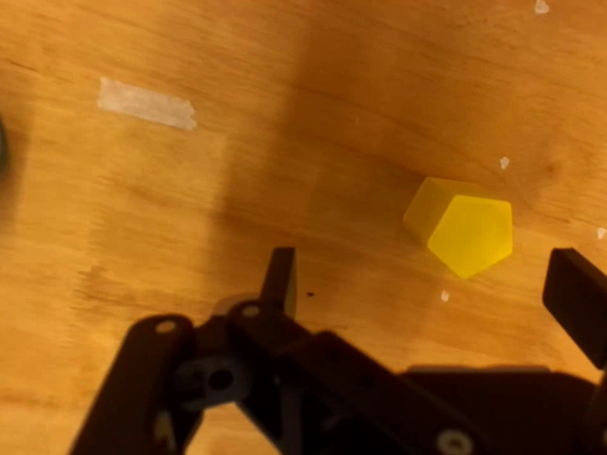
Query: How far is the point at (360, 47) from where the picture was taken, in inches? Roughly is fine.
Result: 9 inches
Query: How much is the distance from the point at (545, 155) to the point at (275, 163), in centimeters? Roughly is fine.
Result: 14 centimeters
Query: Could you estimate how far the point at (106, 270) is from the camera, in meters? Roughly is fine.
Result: 0.24 meters
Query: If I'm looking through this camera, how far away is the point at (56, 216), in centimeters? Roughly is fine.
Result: 24 centimeters
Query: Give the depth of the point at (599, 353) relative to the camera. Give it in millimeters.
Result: 125 millimeters
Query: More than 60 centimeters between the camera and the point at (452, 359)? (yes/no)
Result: No
